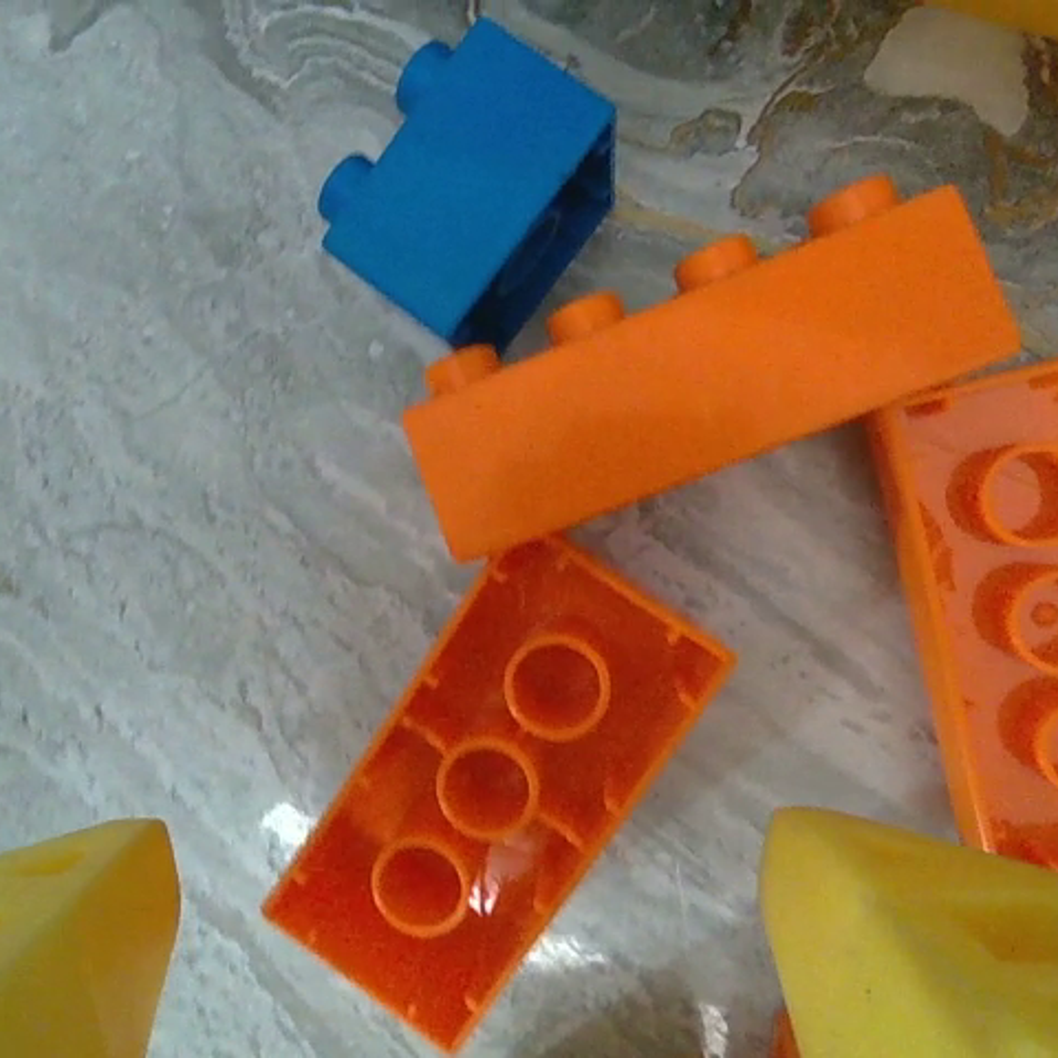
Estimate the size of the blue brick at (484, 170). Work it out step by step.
Physical span ≈ 3.1 cm
Edges: (391, 301), (559, 66)
Span in the image = √((559 − 391)² + (301 − 66)²) = 289 px
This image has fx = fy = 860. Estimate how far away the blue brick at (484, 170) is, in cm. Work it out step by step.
Depth = focal length × physical span ÷ span in the image = 860 × 3.1 ÷ 289 = 9.2 cm
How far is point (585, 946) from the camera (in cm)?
12.9
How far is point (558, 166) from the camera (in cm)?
9.4
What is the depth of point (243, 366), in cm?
13.5
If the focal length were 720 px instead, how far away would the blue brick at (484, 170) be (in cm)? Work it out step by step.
Depth = focal length × physical span ÷ span in the image = 720 × 3.1 ÷ 289 = 7.7 cm
